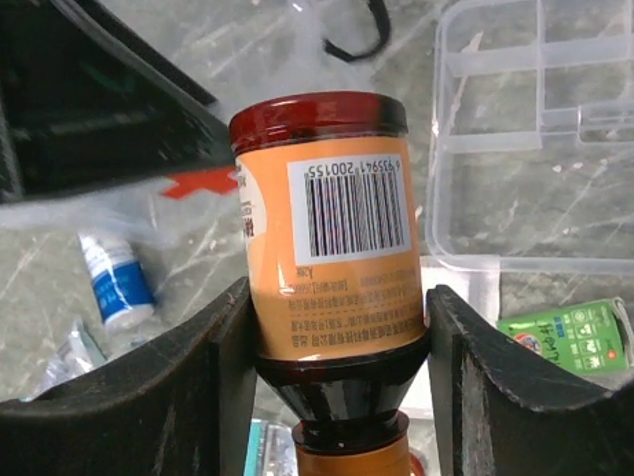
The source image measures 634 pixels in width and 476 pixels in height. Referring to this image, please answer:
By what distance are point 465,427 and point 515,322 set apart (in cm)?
19.5

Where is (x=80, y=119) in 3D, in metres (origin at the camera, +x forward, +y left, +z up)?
(0.186, 0.078, 0.039)

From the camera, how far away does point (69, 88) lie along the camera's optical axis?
18.0 centimetres

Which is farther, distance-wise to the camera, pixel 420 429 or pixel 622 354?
pixel 420 429

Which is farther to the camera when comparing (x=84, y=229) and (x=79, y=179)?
(x=84, y=229)

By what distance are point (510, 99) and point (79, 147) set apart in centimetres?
23.0

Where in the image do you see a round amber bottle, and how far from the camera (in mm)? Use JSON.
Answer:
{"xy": [328, 246], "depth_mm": 118}

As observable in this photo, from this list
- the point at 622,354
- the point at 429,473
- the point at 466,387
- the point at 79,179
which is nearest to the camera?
the point at 466,387

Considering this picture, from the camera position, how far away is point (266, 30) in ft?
1.307

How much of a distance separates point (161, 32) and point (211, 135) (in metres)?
0.286

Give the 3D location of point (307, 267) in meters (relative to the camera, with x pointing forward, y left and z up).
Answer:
(0.119, 0.002, -0.006)

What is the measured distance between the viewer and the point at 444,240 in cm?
31.1

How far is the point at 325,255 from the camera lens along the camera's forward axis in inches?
4.65

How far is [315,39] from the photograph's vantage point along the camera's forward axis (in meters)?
0.377

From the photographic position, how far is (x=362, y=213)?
0.119 meters

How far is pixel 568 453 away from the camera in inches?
1.86

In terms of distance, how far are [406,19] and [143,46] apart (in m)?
0.180

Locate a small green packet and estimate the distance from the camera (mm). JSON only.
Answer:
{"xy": [565, 332], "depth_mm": 254}

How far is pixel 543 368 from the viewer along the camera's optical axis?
0.085m
